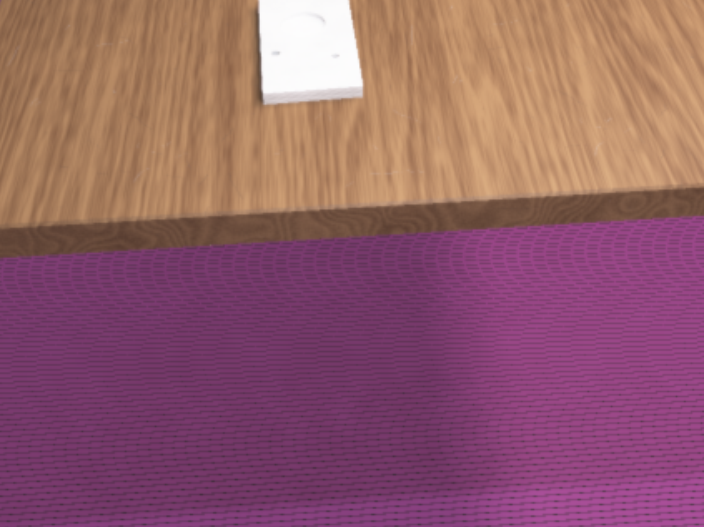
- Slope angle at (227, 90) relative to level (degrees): 0
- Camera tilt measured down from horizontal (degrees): 46
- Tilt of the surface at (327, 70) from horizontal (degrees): 0
